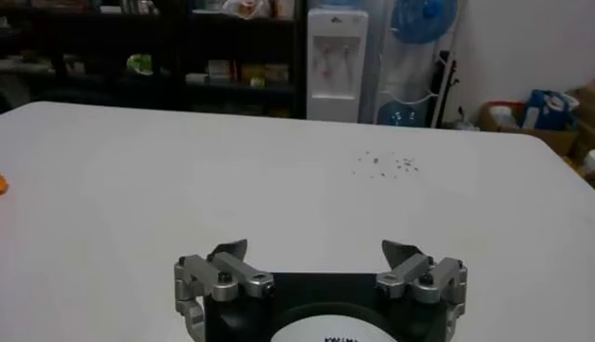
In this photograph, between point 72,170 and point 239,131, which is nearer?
point 72,170

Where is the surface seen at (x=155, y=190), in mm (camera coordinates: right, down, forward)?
(-226, 26, 478)

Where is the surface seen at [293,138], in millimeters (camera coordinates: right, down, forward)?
(-15, -70, 614)

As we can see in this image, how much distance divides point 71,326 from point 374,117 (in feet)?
5.508

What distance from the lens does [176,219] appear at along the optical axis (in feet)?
1.394

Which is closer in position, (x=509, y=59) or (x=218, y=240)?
(x=218, y=240)

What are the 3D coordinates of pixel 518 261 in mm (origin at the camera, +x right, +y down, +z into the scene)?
(262, 105, 367)

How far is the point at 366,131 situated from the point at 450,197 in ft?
0.762

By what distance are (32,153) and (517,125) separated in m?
2.250

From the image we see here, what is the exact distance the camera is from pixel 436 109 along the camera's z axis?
1663 millimetres

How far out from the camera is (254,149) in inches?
22.95

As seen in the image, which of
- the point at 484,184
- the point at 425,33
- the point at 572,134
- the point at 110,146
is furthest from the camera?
the point at 572,134

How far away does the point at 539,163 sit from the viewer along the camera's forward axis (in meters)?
0.541

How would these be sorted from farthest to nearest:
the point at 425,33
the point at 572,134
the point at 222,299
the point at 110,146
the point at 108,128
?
the point at 572,134
the point at 425,33
the point at 108,128
the point at 110,146
the point at 222,299

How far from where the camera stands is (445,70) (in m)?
1.567

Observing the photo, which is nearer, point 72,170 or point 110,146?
point 72,170

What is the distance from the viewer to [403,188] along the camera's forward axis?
48.5 centimetres

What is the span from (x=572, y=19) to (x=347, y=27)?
1.241 meters

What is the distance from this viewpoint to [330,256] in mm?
373

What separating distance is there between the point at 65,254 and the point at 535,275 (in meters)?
0.559

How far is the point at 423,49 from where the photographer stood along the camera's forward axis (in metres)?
1.806

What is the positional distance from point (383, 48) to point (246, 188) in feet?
4.722

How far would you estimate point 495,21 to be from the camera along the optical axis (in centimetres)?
168.8
